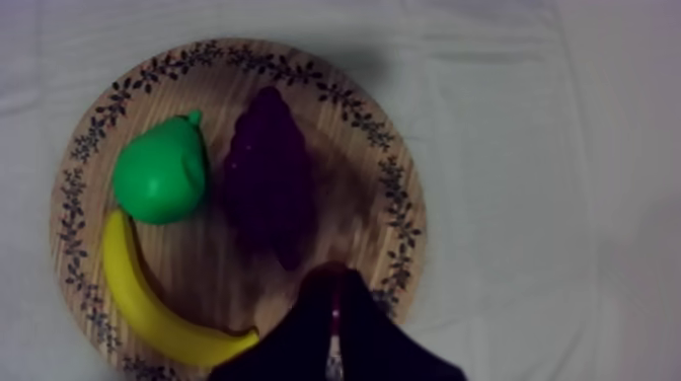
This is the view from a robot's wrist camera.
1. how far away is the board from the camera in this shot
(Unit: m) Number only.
0.318
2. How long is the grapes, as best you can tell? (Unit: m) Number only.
0.114
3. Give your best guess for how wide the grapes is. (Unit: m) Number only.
0.064
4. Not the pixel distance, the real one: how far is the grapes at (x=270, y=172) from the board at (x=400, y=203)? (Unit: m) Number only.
0.114
